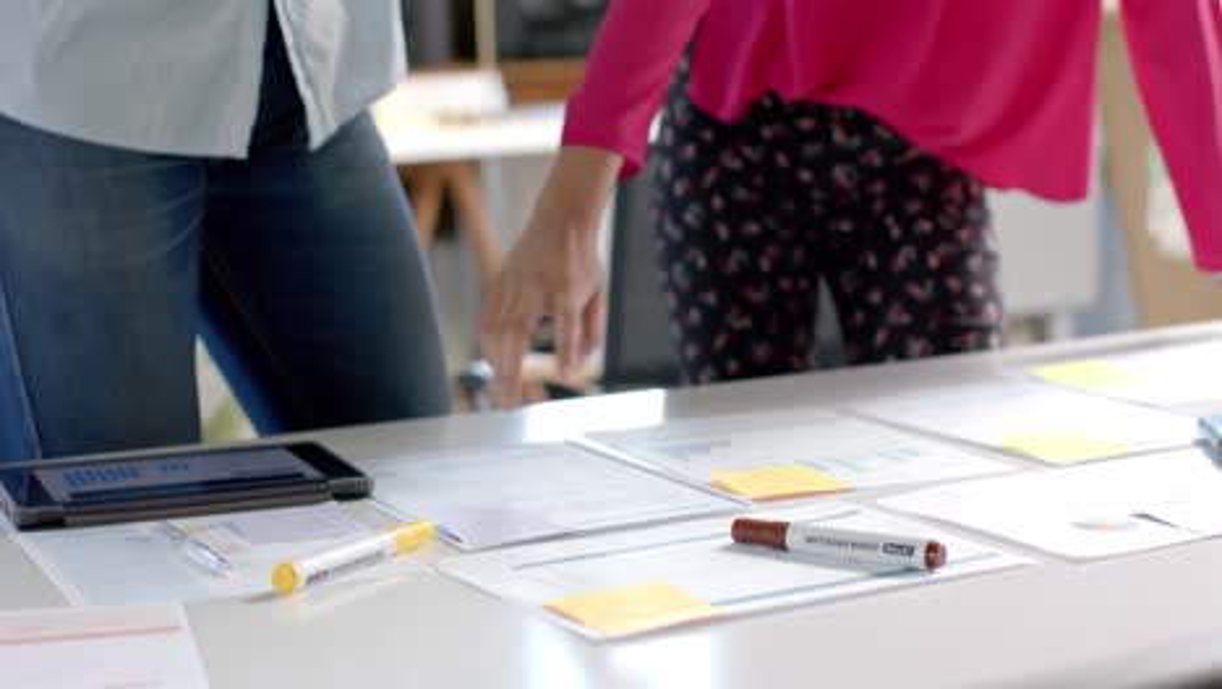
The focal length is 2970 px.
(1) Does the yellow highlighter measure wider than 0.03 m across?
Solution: No.
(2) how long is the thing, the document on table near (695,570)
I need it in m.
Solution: 0.33
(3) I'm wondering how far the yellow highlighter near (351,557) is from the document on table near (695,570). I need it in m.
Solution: 0.20
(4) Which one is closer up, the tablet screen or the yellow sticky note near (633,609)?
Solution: yellow sticky note
